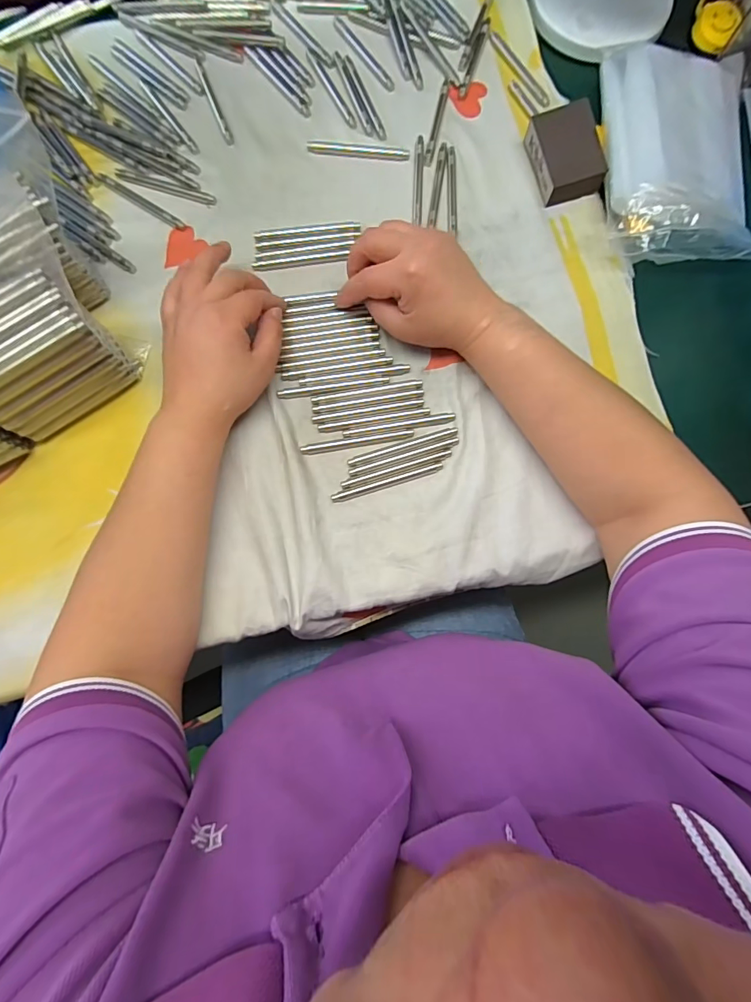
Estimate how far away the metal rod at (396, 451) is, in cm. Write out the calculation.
Endpoints: (350, 472), (458, 438)
Physical size ≈ 9.4 cm
Apparent size = √((458 - 350)² + (472 - 438)²) = 113 px
Focal length ≈ 440 px
Depth = focal length × physical size / apparent size = 440 × 9.4 / 113 = 36.6 cm
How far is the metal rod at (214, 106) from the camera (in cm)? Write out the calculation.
Endpoints: (195, 59), (231, 145)
Physical size ≈ 8.7 cm
Apparent size = √((231 - 195)² + (145 - 59)²) = 93 px
Depth = focal length × physical size / apparent size = 440 × 8.7 / 93 = 41.2 cm
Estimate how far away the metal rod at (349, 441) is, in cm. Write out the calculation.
Endpoints: (300, 451), (413, 432)
Physical size ≈ 9.5 cm
Apparent size = √((413 - 300)² + (451 - 432)²) = 115 px
Depth = focal length × physical size / apparent size = 440 × 9.5 / 115 = 36.3 cm
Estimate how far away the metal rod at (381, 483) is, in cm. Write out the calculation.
Endpoints: (331, 498), (445, 462)
Physical size ≈ 9.7 cm
Apparent size = √((445 - 331)² + (498 - 462)²) = 120 px
Depth = focal length × physical size / apparent size = 440 × 9.7 / 120 = 35.6 cm
